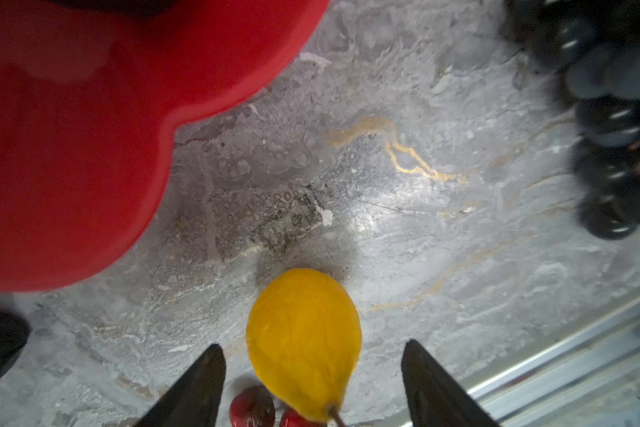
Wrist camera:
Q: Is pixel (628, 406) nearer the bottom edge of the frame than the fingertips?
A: Yes.
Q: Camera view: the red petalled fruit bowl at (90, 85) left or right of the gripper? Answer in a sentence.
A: The lateral correction needed for the red petalled fruit bowl at (90, 85) is to the left.
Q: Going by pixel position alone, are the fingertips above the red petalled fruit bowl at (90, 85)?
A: No.
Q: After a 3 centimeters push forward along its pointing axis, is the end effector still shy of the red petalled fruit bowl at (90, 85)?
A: Yes.
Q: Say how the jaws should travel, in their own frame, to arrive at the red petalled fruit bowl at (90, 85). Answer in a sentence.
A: Measured from the fingertips in the gripper's own frame, the red petalled fruit bowl at (90, 85) lies 86 millimeters left, 88 millimeters up and 47 millimeters forward.
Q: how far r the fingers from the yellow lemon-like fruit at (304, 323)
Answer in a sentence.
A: Right now, the yellow lemon-like fruit at (304, 323) is 14 millimeters from the gripper tips.
